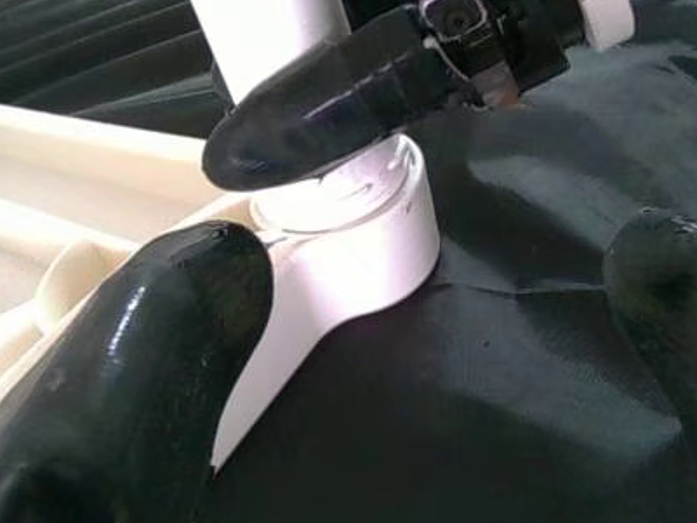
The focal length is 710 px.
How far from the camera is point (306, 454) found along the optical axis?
0.640ft

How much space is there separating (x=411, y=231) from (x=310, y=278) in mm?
33

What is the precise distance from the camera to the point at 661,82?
10.52 inches

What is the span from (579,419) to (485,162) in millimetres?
116

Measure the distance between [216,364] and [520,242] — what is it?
162 mm

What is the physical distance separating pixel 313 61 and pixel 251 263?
0.294 feet

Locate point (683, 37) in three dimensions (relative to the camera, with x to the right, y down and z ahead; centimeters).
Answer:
(14.0, -9.3, 28.4)

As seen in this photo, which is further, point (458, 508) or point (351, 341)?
point (351, 341)

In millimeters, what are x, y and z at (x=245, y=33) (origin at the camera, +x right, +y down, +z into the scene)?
(-26, -57, 178)

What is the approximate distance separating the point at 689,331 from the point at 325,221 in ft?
0.435

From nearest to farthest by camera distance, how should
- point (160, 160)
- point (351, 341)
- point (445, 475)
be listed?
point (445, 475) < point (351, 341) < point (160, 160)

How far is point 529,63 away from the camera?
0.161 metres

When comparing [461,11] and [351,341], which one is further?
[351,341]

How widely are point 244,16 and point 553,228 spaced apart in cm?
11.8

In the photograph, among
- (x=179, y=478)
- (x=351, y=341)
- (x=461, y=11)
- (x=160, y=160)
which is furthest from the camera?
(x=160, y=160)

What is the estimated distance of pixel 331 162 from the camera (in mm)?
178

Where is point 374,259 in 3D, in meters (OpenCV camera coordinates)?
(0.008, -0.001, 0.213)

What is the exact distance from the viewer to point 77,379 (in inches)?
2.60

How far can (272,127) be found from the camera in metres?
0.171

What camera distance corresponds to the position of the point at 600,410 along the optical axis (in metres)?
0.176

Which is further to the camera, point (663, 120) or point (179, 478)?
point (663, 120)

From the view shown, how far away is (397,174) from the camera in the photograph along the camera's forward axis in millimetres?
205

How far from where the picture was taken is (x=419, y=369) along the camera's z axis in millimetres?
203
